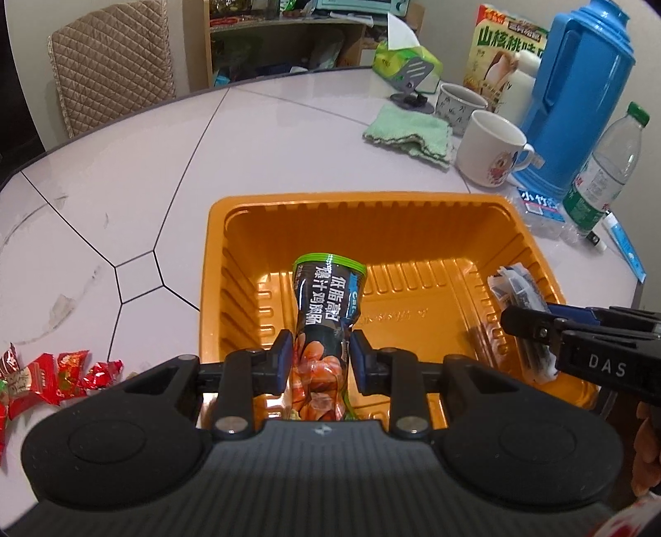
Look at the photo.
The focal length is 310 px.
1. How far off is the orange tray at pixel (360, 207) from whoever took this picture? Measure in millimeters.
239 mm
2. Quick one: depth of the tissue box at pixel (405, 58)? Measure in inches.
19.4 in
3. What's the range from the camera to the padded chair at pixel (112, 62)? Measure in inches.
26.8 in
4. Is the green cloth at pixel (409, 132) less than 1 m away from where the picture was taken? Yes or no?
yes
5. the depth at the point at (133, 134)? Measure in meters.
0.391 m
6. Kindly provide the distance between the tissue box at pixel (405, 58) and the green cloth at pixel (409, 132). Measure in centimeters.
24.2 cm
